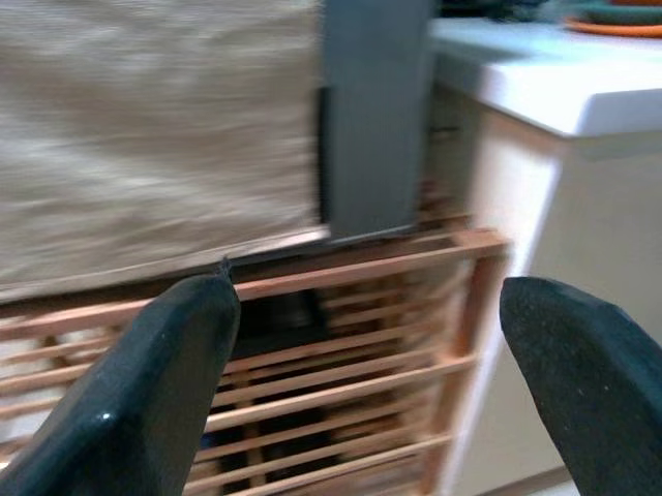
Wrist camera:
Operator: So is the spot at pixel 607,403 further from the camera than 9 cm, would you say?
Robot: no
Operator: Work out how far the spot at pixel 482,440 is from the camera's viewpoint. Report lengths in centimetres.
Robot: I'd say 71.3 cm.
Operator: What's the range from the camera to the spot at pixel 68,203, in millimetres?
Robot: About 317 mm from the camera.
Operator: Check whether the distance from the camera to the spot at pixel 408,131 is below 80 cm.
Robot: yes
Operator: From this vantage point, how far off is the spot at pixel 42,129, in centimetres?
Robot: It's 28.7 cm away.
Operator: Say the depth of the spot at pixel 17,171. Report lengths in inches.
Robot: Approximately 11.7 in.
